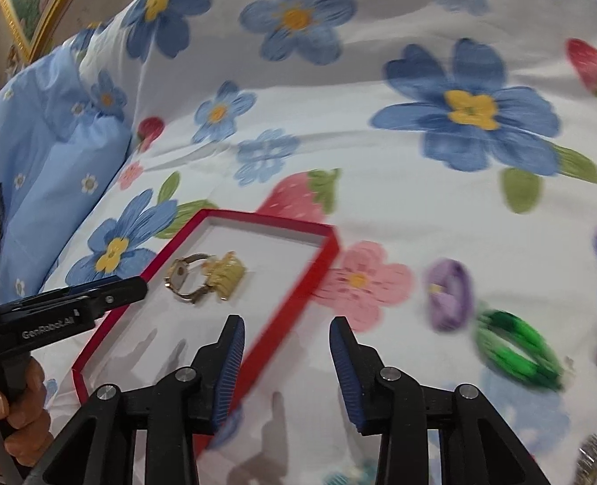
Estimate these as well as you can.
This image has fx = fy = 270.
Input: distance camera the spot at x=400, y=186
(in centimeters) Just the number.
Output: 25.8
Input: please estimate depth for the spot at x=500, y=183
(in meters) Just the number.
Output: 0.211
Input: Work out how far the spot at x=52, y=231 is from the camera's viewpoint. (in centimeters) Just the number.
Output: 44.9
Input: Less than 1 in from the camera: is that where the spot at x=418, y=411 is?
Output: no
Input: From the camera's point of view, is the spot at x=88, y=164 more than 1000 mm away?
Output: no
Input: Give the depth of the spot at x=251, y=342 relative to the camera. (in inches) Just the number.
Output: 8.3
